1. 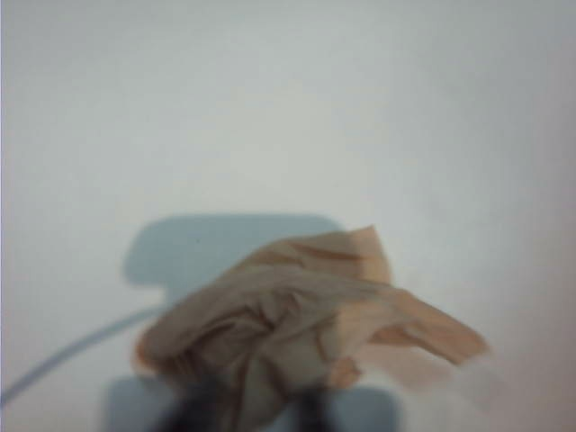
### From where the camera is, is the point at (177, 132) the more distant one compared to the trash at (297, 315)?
Yes.

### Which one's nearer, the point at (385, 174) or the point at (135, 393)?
The point at (135, 393).

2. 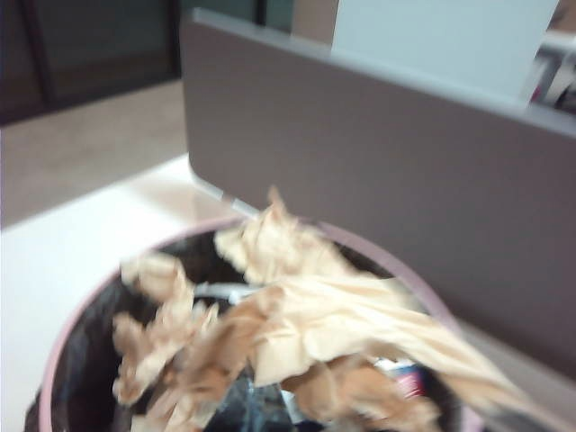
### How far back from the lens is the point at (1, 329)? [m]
~0.544 m.

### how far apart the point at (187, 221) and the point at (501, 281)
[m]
~0.529 m.

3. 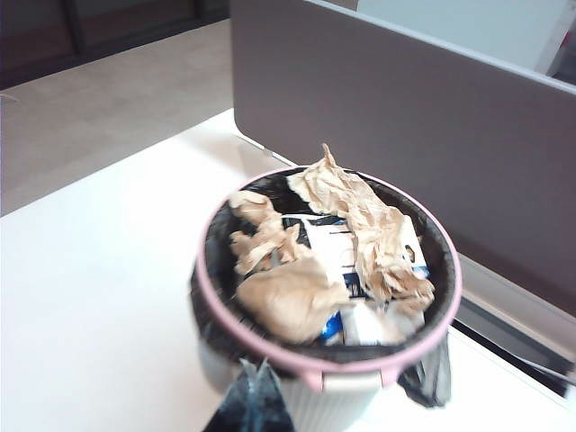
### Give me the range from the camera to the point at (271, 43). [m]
~0.742 m.

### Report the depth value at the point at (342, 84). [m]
~0.683 m.

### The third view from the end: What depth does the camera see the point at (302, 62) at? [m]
~0.189 m.

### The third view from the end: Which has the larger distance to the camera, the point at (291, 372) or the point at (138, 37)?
The point at (138, 37).

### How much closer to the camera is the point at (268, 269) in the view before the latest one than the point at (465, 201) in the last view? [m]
0.342 m.

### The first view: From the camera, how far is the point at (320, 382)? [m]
~0.130 m.

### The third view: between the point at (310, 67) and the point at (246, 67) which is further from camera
The point at (246, 67).

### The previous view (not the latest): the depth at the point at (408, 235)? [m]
~0.569 m.

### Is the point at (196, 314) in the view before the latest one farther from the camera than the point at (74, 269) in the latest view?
No.

